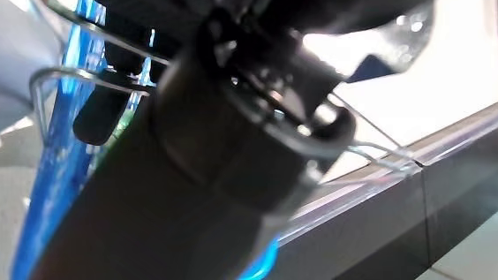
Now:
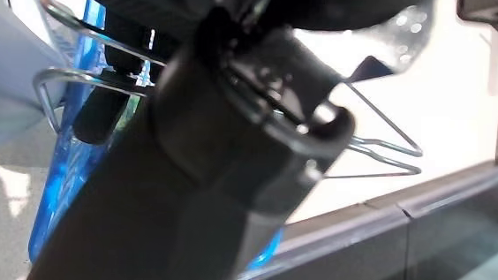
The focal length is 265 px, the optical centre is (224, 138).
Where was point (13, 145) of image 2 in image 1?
[25, 151]
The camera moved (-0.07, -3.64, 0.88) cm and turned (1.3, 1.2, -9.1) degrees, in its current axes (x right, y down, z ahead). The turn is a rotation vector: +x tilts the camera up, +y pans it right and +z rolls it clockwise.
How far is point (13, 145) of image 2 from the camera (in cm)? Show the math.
In image 1: (25, 151)
Lens distortion: small
Without the rotation = (25, 151) rotated by (-1.3, -1.2, 9.1) degrees = (16, 125)
Shift in y = 125 - 145 = -20 px
Pixels from centre = 125 - 138 = -13 px
Depth = (focal length · move down - pixels from centre · move ahead) / shift = (265 · (-3.64) - (-13) · 0.88) / (-20) = (-964.6 - (-11.44)) / (-20) = -953.16 / (-20) = 47.7 cm
